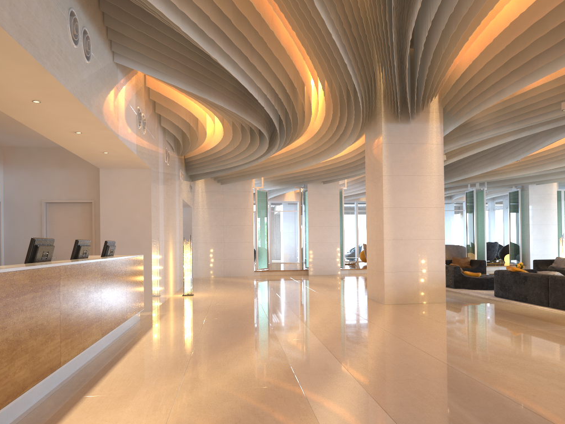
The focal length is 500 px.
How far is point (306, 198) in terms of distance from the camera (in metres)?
19.5

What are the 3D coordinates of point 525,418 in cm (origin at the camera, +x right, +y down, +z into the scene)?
(162, 138, 317)

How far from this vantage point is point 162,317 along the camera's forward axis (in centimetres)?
829

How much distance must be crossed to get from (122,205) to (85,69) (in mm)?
4218

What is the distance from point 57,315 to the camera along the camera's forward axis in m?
4.16

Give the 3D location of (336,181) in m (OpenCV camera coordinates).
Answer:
(2.12, -1.17, 19.30)

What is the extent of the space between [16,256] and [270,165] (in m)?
8.75

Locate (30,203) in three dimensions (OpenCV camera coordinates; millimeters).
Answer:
(-4543, -154, 9126)

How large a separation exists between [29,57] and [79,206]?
5.88 m

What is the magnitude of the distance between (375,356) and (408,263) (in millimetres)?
4715

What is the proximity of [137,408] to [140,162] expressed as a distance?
5599mm

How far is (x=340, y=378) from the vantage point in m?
4.26

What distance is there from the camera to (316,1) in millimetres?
4962

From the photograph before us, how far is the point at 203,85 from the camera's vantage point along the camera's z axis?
25.7 feet

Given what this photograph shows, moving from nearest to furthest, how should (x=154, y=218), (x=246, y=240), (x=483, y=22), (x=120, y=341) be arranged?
(x=120, y=341) < (x=483, y=22) < (x=154, y=218) < (x=246, y=240)

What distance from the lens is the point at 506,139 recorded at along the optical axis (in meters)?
11.5

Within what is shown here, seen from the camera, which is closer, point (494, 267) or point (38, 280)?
point (38, 280)

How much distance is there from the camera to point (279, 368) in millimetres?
4664

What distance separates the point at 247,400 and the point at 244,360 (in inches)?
52.8

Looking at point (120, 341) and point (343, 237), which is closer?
point (120, 341)

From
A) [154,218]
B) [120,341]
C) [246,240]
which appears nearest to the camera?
[120,341]

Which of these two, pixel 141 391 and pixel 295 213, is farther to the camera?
pixel 295 213

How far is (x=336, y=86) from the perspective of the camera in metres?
8.56
